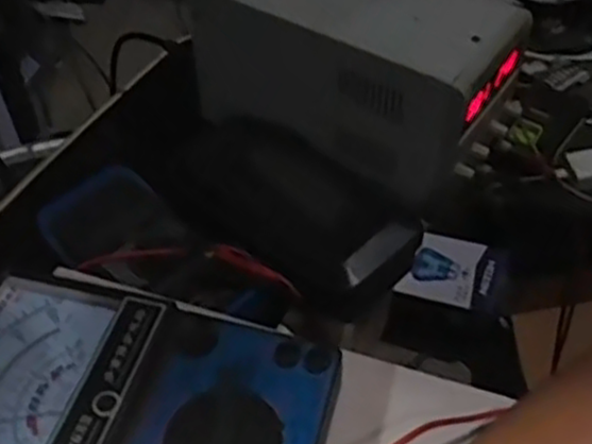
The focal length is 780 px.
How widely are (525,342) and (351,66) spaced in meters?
0.400

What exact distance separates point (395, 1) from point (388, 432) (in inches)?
15.43

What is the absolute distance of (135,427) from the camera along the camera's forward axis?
0.308 meters

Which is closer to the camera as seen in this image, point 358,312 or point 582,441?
point 582,441

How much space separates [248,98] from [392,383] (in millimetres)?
380

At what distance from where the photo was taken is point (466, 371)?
90.7cm

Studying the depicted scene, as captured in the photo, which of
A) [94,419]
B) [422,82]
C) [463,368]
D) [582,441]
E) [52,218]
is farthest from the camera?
[463,368]

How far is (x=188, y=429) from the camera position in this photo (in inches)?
12.16

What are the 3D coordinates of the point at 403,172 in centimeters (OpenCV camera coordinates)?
(8.8, -4.1, 64.1)

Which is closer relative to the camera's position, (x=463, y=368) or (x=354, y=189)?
(x=354, y=189)

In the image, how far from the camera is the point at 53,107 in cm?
140.4

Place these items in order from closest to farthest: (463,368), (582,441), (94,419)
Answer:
1. (582,441)
2. (94,419)
3. (463,368)

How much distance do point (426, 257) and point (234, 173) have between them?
337 mm

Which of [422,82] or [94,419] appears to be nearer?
[94,419]

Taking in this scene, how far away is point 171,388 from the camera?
32.1cm

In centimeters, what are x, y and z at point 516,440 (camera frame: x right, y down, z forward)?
(7.2, 7.1, 25.4)

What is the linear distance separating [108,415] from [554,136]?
744 millimetres

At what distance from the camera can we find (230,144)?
659mm

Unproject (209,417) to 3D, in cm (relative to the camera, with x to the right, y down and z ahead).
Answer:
(-3.5, 7.9, 31.2)

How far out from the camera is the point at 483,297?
866mm

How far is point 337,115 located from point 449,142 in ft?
0.311

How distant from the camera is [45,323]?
1.137 ft

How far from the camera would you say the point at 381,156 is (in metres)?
0.641
